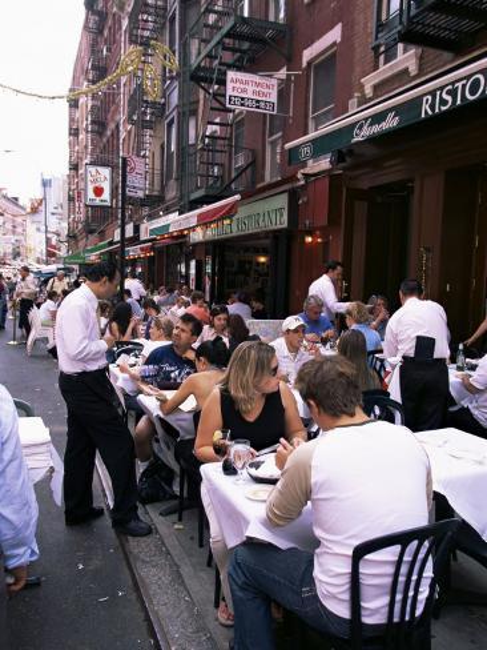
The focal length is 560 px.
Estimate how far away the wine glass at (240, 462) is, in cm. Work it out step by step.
Edge pixels: (241, 439), (241, 481)
Physical size ≈ 22.4 cm
Size in the image = 481 − 439 = 42 px
Depth = focal length × physical size ÷ size in the image = 560 × 22.4 ÷ 42 = 298.7 cm
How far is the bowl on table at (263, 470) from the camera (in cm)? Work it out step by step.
Edge pixels: (246, 470), (280, 470)
Physical size ≈ 17.8 cm
Size in the image = 280 − 246 = 34 px
Depth = focal length × physical size ÷ size in the image = 560 × 17.8 ÷ 34 = 293.2 cm
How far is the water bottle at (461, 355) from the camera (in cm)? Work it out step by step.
Edge pixels: (460, 343), (460, 371)
Physical size ≈ 32.1 cm
Size in the image = 371 − 343 = 28 px
Depth = focal length × physical size ÷ size in the image = 560 × 32.1 ÷ 28 = 642.0 cm
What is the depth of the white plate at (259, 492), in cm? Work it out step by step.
Edge pixels: (245, 493), (270, 493)
Physical size ≈ 12.3 cm
Size in the image = 270 − 245 = 25 px
Depth = focal length × physical size ÷ size in the image = 560 × 12.3 ÷ 25 = 275.5 cm
